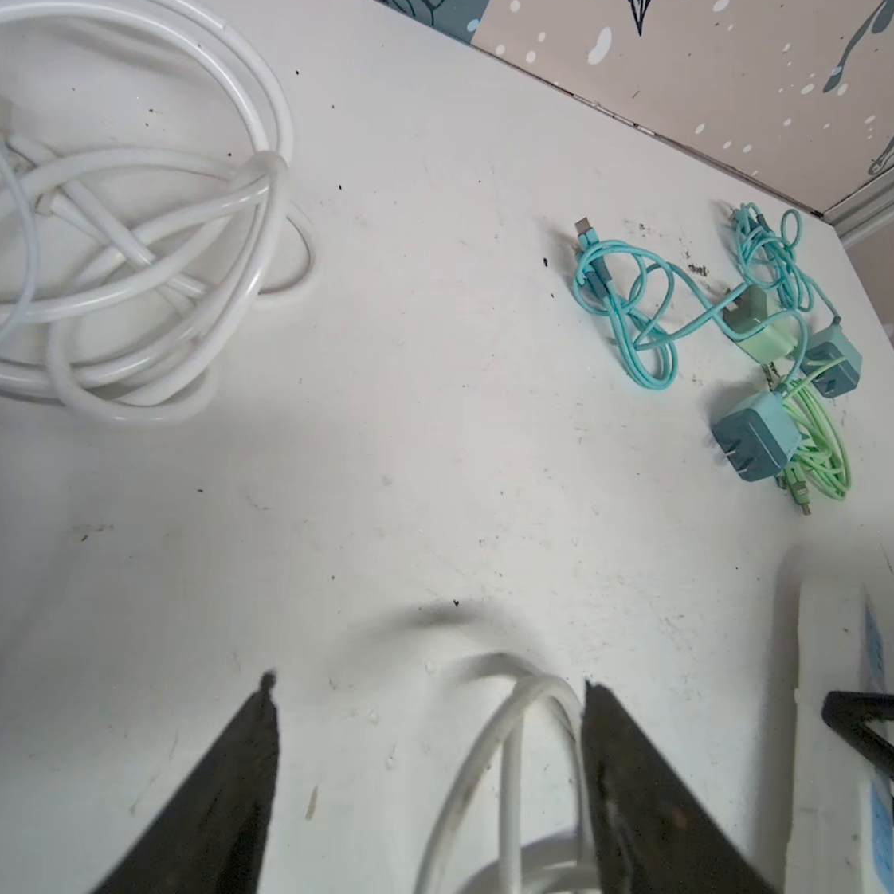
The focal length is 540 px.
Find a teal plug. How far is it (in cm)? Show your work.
Pixel: (757, 433)
Edge pixels: (728, 457), (790, 418)
Size in pixels = sqrt((790 - 728)^2 + (457 - 418)^2) = 73 px
Physical size ≈ 4.9 cm
Depth = focal length * physical size / size in pixels = 540 * 4.9 / 73 = 36.2 cm
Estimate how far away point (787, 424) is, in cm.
35.6
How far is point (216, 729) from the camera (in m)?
0.166
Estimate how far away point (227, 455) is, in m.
0.199
